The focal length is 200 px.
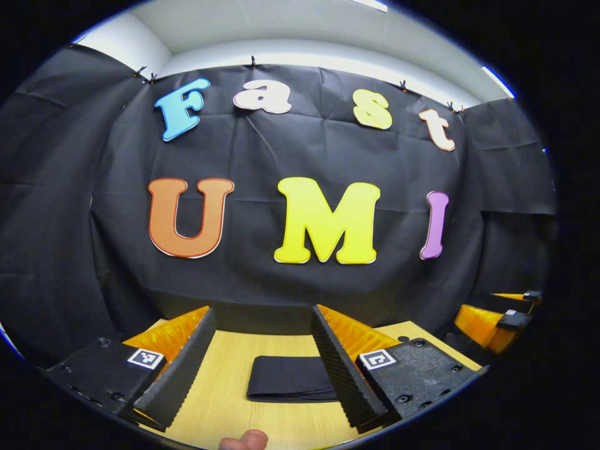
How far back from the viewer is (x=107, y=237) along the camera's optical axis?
1.512ft

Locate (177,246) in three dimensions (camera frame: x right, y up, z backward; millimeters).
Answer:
(-380, -76, -535)

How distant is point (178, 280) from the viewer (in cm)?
53.1

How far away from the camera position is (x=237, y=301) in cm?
55.8

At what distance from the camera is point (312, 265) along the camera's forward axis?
1.932 ft

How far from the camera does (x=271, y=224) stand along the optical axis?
57.6 centimetres

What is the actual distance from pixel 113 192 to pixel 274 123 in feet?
2.077

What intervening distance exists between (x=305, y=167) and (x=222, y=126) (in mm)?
320

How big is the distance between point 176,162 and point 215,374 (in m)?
0.756

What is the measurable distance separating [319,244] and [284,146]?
353 millimetres

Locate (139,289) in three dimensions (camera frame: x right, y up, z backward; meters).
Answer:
(-0.564, -0.265, -0.506)

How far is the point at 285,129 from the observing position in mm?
571

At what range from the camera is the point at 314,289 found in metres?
0.587

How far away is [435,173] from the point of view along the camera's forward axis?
62.8cm

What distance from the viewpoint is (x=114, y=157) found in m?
0.462

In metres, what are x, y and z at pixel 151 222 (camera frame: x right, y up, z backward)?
(-0.482, 0.014, -0.523)

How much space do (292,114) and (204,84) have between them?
0.395 metres

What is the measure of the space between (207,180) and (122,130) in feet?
1.609
